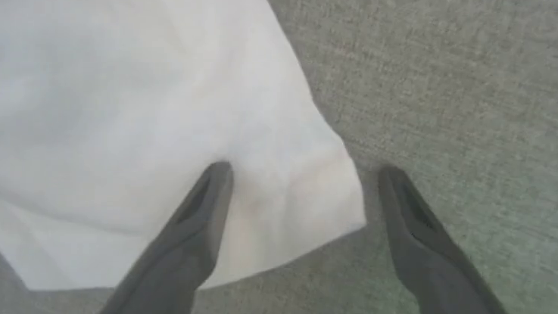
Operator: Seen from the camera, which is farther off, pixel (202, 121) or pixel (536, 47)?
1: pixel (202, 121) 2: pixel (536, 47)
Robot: 1
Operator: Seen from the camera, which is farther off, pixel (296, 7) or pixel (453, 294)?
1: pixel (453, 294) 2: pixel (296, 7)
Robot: 2
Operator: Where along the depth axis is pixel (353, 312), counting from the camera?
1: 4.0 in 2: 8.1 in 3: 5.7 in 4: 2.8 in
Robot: 1
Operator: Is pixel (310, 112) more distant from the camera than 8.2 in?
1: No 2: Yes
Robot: 1
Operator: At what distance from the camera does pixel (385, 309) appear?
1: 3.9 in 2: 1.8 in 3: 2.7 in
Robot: 1
